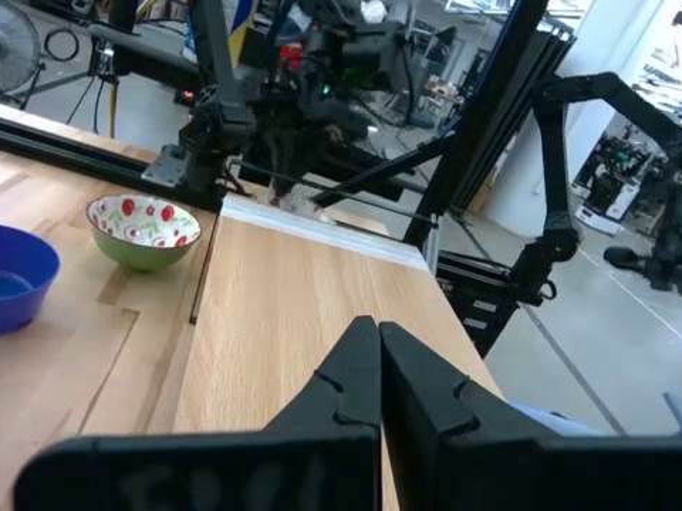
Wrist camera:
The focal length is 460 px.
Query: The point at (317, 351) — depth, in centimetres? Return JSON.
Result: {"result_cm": 26.4}
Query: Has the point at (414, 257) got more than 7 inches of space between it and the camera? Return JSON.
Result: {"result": true}
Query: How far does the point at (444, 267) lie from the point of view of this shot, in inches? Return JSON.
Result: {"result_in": 32.2}
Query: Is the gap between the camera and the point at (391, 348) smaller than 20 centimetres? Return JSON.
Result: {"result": true}
